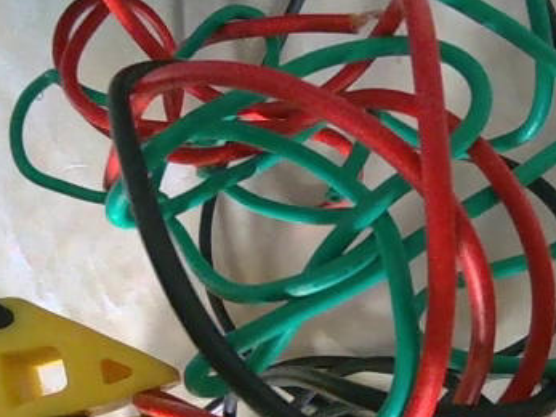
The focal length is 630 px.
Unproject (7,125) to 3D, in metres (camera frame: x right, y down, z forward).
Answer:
(-0.094, -0.028, 0.232)

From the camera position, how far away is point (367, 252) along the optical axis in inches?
3.68

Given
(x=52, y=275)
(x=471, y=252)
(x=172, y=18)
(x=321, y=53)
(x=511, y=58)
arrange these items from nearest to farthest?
(x=471, y=252)
(x=321, y=53)
(x=511, y=58)
(x=172, y=18)
(x=52, y=275)

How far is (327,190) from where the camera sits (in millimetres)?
154

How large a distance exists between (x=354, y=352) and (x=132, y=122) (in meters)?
0.08

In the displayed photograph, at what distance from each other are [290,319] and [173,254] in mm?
35

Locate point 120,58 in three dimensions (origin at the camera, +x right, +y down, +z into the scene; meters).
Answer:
(-0.047, -0.045, 0.198)

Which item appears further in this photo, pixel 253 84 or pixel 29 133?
pixel 29 133

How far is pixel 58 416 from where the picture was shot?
11.7cm

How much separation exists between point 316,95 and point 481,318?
3.7cm

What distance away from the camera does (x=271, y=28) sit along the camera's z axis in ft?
0.43

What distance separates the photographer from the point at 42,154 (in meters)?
0.22

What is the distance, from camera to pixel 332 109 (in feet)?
0.27

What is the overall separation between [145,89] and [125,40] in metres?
0.11

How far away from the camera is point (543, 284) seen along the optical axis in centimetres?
8.4

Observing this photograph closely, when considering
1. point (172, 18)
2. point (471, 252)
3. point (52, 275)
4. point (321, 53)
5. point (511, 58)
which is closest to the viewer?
point (471, 252)

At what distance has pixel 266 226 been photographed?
16.5 centimetres

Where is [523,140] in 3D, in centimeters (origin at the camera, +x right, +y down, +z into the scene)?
(4.7, -1.3, 11.8)

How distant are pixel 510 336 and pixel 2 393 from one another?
0.10m

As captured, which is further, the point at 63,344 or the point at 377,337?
the point at 377,337

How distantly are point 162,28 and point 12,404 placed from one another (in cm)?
10.6

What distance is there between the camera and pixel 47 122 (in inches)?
8.62
